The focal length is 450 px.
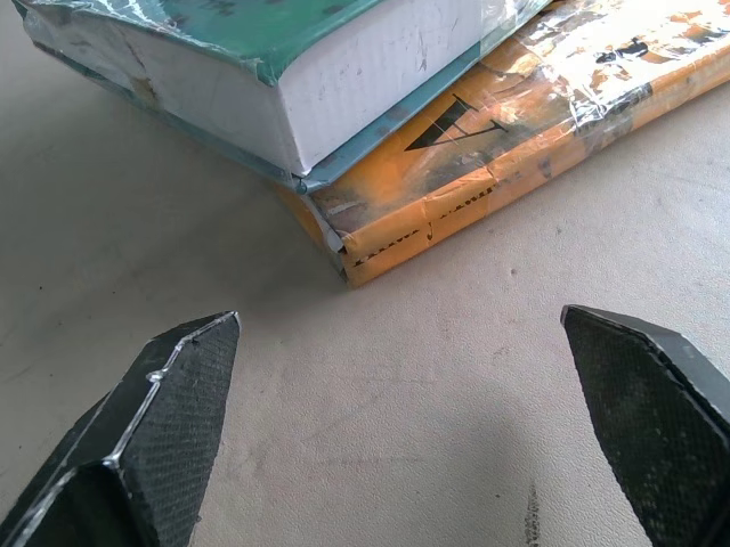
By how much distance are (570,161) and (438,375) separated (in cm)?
8.1

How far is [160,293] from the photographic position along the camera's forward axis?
0.433 ft

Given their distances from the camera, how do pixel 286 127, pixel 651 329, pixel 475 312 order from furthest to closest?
pixel 475 312 > pixel 286 127 > pixel 651 329

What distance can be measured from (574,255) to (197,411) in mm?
108

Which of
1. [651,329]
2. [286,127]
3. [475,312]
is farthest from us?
[475,312]

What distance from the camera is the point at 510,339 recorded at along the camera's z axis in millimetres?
117

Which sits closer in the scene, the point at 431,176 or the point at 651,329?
the point at 651,329

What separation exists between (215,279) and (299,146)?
0.172 ft

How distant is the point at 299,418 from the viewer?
0.110 metres

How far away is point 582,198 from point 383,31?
0.081 meters

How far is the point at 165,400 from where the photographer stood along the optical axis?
0.066 m

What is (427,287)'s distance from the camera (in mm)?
127

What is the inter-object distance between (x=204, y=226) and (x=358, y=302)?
5.9cm

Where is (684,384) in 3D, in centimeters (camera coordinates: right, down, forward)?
(4.7, 1.6, 6.4)

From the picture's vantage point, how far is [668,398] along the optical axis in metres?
0.067

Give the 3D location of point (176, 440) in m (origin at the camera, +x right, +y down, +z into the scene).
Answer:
(-0.028, 0.026, 0.069)

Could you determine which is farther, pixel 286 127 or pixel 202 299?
pixel 202 299

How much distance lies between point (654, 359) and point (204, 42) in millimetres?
103

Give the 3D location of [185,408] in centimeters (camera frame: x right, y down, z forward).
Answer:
(-2.8, 2.2, 7.2)

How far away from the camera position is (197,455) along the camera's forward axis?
77 millimetres

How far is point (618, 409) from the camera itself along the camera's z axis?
0.078 meters

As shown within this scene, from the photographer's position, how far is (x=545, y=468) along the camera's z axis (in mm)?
98
